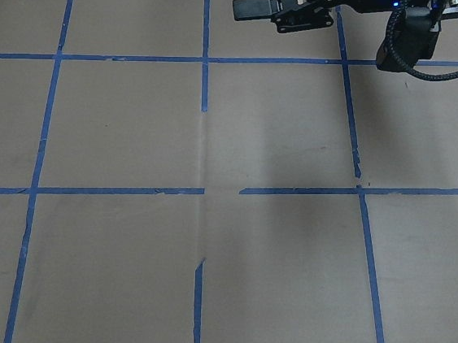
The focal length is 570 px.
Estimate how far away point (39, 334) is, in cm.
74.0
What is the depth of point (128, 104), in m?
0.921
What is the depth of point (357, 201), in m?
0.857
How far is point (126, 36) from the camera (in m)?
0.987
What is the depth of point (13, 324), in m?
0.746
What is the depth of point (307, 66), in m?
0.978
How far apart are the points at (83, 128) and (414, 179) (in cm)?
52.6
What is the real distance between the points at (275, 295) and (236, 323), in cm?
6.6
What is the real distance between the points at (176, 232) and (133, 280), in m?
0.090
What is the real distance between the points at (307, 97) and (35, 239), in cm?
47.1
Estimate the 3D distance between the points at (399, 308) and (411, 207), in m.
0.152
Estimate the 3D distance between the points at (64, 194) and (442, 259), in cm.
56.1
